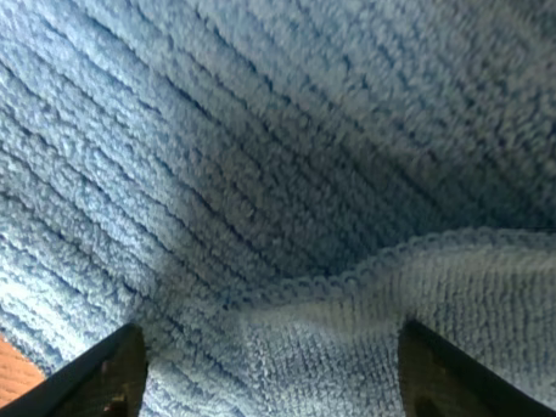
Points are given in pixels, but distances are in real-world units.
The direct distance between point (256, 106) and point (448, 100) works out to 4.0 cm.
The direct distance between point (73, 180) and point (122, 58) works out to 2.9 cm.
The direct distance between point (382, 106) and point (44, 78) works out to 7.2 cm.
